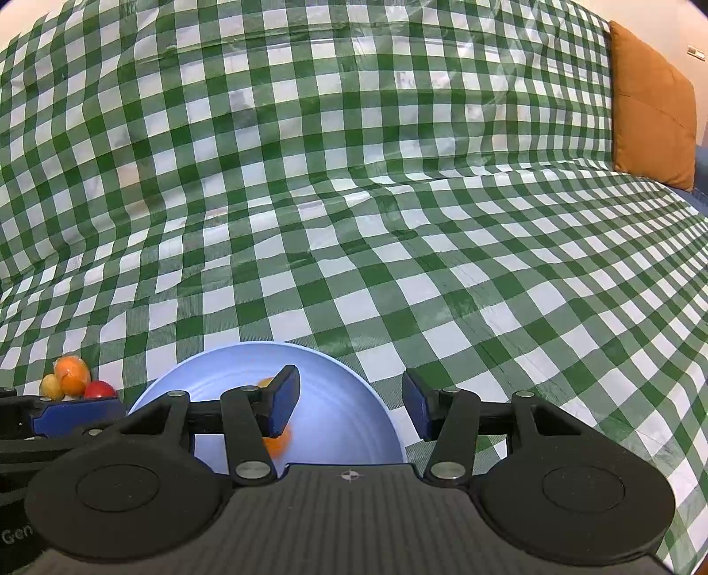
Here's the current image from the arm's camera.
| pixel (428, 208) vs the plate at (354, 398) closest | the plate at (354, 398) |
| pixel (626, 307) depth value | 0.285 m |
| pixel (330, 109) depth estimate | 0.418 m |
| the plate at (354, 398) distance from pixel (168, 82) | 0.448 m |
| pixel (268, 116) z-depth | 0.400 m |
